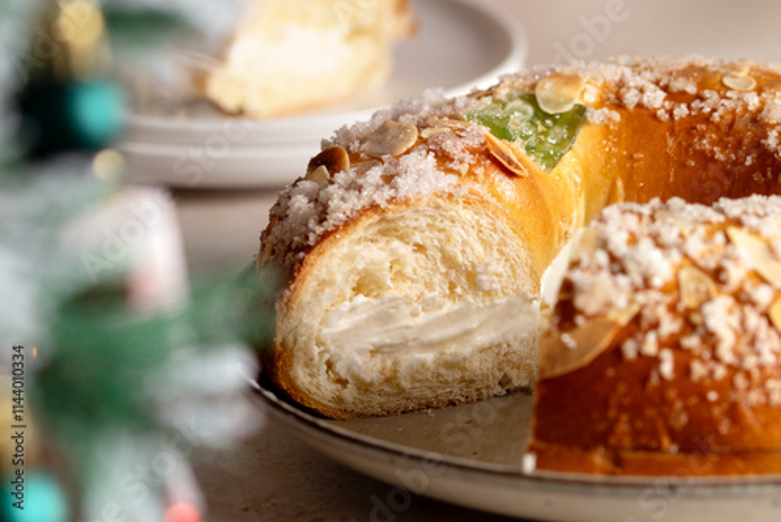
> closest to cam between the sliced almond seen at <575, 347> and the candied green fruit?
the sliced almond
> closest to cam between the spot at pixel <641, 88> and the spot at pixel <680, 297>?
the spot at pixel <680, 297>
> How far off is the candied green fruit seen at <531, 127> from the sliced almond seen at <575, 347>? A rough figure will do.
9 cm
> Q: distance between the spot at pixel <528, 269> and the white cream filling seen at <422, 330>? A rough figure will do.
3 cm
